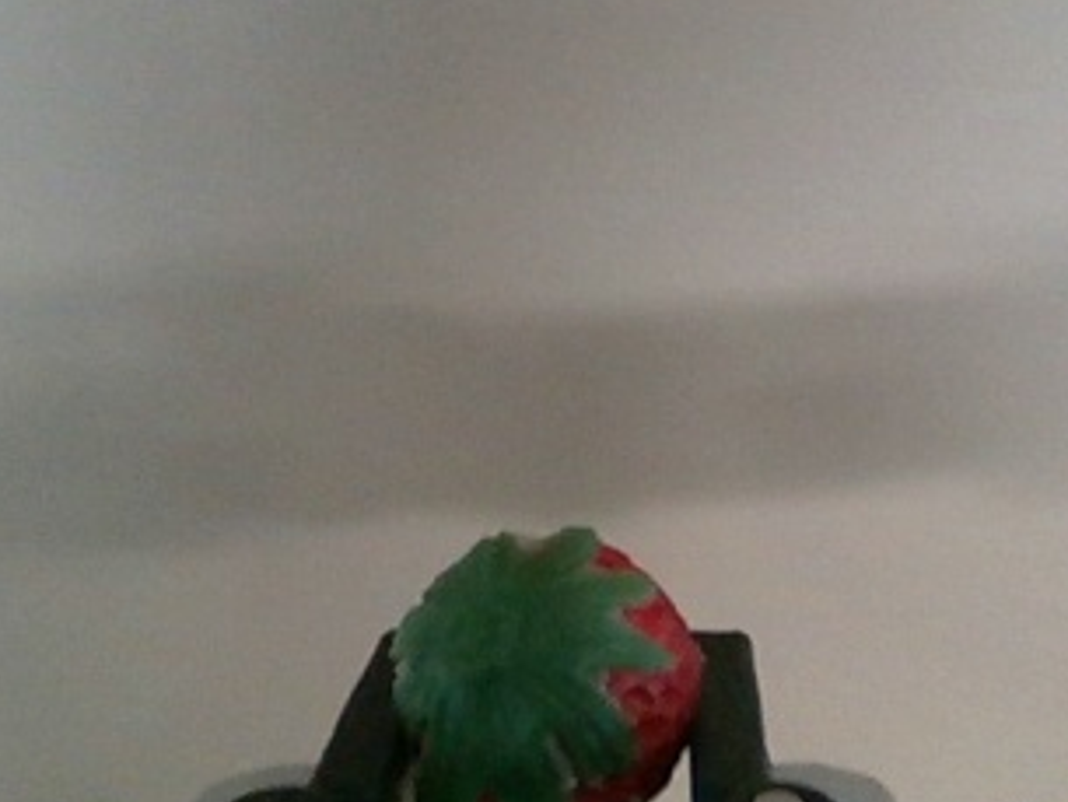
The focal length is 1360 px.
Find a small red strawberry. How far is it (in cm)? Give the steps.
Location: (530, 684)
Edge pixels: (398, 706), (701, 677)
Size in pixels = √((701 − 398)² + (706 − 677)²) = 304 px
Real size ≈ 3.1 cm
Distance = focal length × real size ÷ size in pixels = 1360 × 3.1 ÷ 304 = 13.9 cm
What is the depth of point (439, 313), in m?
0.21
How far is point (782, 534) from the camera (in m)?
0.22
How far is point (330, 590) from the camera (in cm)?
23.4
